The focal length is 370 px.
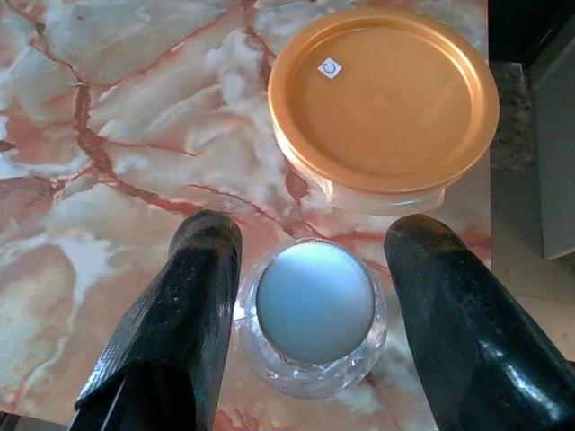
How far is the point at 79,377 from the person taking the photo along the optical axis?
20.6 cm

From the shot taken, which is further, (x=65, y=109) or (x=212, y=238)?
(x=65, y=109)

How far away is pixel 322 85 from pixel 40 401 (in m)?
0.245

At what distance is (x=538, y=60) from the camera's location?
1.152m

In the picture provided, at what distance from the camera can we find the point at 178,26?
309mm

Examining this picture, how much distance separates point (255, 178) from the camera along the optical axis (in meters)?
0.251

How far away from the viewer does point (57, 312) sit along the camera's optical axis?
8.67 inches

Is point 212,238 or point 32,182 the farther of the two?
point 32,182

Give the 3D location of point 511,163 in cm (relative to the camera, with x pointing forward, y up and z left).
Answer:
(109.9, 14.7, -66.6)

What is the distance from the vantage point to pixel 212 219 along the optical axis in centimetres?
10.0

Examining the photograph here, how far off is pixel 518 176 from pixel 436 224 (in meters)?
1.180

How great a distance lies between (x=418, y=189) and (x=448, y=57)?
0.311 feet

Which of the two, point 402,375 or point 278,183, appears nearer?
point 402,375

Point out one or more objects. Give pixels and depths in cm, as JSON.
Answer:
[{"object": "pale blue cap", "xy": [315, 300], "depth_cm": 8.4}]

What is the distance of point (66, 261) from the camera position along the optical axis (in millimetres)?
232

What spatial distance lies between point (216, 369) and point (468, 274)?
5.7cm

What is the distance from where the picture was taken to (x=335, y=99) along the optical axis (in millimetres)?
214

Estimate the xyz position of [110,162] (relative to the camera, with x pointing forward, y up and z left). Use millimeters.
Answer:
(258, 35, 132)
